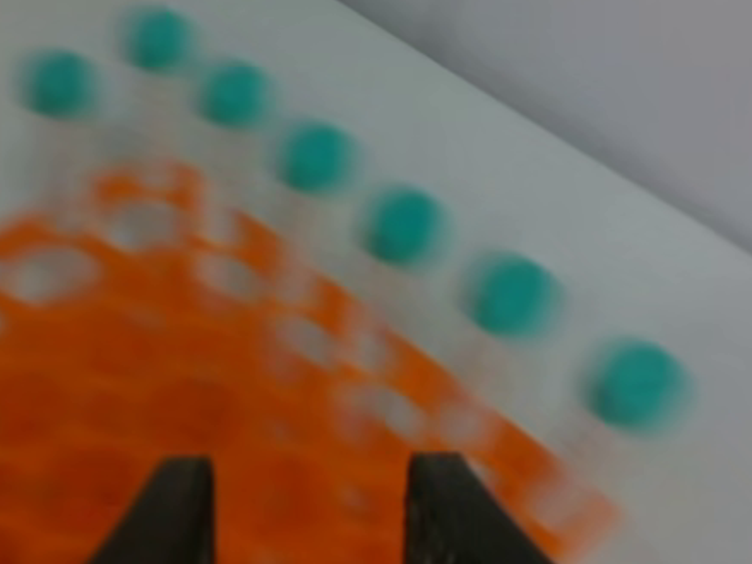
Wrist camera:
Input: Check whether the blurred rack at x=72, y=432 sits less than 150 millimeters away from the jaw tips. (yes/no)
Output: no
